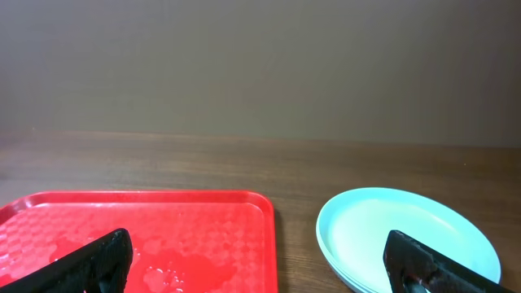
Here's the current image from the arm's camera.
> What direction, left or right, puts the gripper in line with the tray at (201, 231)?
left
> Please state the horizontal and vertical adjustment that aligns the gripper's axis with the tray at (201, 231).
7.7 centimeters to the left, then 17.9 centimeters down
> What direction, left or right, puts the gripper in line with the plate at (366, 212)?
right
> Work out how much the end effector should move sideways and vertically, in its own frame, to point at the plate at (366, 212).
15.1 centimeters to the right, then 16.7 centimeters down
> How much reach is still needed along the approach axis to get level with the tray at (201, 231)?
roughly 20.0 centimeters
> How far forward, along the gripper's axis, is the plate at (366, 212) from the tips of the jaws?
roughly 22.6 centimeters
